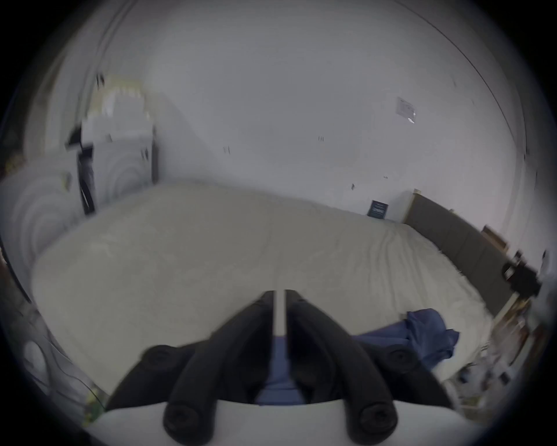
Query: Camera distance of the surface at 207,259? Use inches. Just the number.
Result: 17.2
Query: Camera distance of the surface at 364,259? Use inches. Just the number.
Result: 23.3
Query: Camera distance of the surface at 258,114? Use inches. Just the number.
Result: 38.4
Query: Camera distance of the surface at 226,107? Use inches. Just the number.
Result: 37.1
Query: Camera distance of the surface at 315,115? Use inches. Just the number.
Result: 38.2
